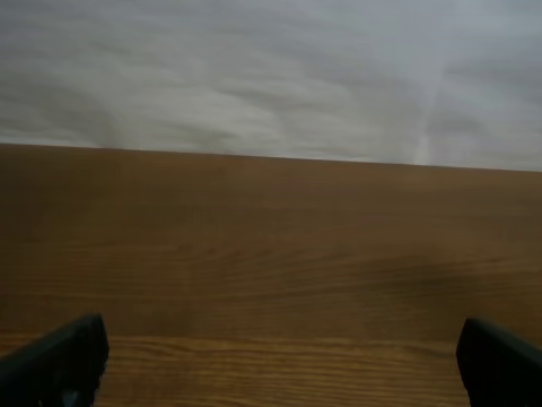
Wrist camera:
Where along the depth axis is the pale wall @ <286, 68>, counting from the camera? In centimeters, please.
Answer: 57.4
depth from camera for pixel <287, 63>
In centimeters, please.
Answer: 57.0
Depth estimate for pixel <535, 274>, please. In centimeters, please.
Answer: 39.8
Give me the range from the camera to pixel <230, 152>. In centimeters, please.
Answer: 64.5
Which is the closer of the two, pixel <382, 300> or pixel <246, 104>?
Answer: pixel <382, 300>
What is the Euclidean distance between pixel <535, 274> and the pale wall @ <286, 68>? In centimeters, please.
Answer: 43.4
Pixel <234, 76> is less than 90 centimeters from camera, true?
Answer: Yep
